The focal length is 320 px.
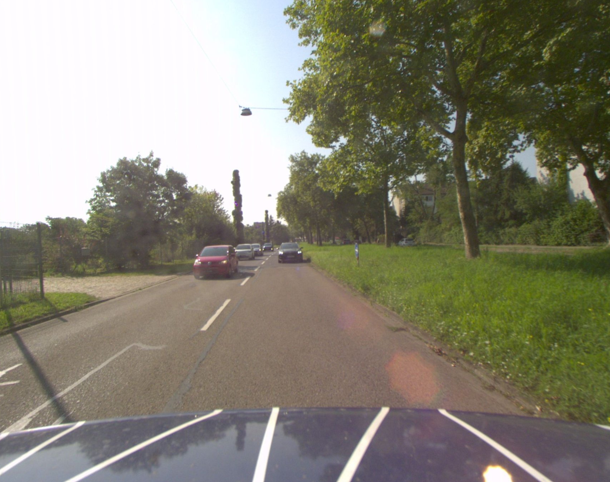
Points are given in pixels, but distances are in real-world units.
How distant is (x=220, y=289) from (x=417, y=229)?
216ft

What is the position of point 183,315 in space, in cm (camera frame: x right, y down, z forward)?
(-294, 176, 745)

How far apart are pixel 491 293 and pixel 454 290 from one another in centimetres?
65

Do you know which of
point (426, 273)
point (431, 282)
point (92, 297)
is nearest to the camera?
point (431, 282)

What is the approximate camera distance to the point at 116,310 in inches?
310

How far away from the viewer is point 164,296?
396 inches

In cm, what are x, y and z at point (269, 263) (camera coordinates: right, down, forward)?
(-293, 171, 2488)

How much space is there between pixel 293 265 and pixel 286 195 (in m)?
35.5

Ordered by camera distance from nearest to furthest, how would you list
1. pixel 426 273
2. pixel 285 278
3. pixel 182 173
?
pixel 426 273 < pixel 285 278 < pixel 182 173

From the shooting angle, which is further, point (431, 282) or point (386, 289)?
point (386, 289)

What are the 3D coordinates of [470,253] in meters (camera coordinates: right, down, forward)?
(5.77, 0.43, 12.10)

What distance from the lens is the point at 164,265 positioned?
23544 mm

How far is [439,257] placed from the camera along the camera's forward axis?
15.3 meters

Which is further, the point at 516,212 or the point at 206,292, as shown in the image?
the point at 516,212

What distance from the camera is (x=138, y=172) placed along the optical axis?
71.4 ft

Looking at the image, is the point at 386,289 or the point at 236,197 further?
the point at 236,197

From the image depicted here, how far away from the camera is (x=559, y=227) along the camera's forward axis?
3202 centimetres

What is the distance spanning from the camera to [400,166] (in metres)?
22.9

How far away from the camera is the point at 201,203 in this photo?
49.0m

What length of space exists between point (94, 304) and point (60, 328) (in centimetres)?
236

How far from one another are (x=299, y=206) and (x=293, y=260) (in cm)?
3371

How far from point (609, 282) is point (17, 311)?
40.7 ft

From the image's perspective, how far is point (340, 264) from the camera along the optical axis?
1506cm
